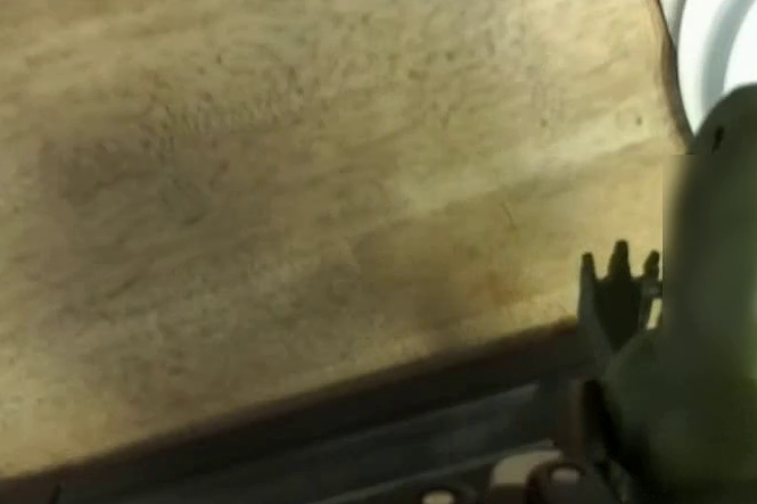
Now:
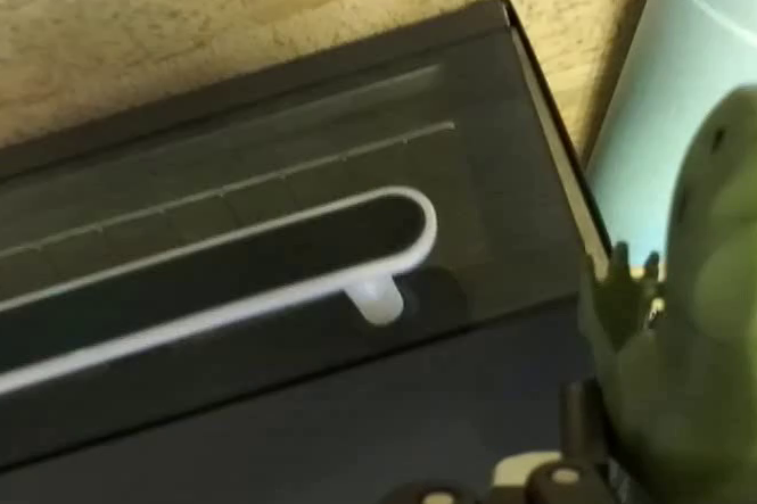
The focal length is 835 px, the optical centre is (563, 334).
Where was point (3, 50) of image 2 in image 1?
[191, 364]
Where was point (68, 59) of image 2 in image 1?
[239, 369]
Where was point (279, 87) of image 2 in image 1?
[410, 400]
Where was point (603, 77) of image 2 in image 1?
hidden
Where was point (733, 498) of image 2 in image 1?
moved
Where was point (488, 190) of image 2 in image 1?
out of view
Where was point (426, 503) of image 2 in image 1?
on the gripper
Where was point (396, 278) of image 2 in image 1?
out of view
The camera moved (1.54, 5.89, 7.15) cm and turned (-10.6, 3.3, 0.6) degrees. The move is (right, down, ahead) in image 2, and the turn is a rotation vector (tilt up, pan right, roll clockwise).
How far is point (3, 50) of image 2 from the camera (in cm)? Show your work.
Match in image 1: (191, 364)
Lens distortion: small
With the camera's turn undone = (191, 364) rotated by (10.6, -3.3, -0.6) degrees = (127, 212)
Disparity in y = 212 - 50 = 162 px
Pixels from centre = 212 - 334 = -122 px
Depth = (focal length * move down - pixels from centre * move ahead) / disparity = (835 * 5.89 - (-122) * 7.15) / 162 = (4918.15 - (-872.3)) / 162 = 5790.45 / 162 = 35.7 cm
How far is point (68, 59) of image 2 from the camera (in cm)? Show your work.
Match in image 1: (239, 369)
Lens distortion: small
With the camera's turn undone = (239, 369) rotated by (10.6, -3.3, -0.6) degrees = (179, 216)
Disparity in y = 216 - 59 = 157 px
Pixels from centre = 216 - 334 = -118 px
Depth = (focal length * move down - pixels from centre * move ahead) / disparity = (835 * 5.89 - (-118) * 7.15) / 157 = (4918.15 - (-843.7)) / 157 = 5761.85 / 157 = 36.7 cm
